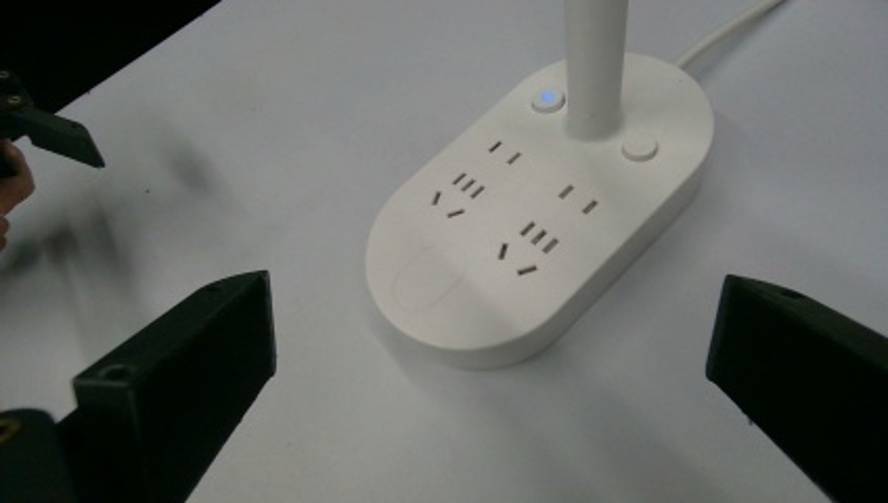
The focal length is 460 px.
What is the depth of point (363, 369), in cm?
21.6
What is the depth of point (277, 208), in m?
0.284
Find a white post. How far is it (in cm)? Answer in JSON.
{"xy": [587, 26], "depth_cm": 15.9}
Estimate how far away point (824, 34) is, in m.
0.236
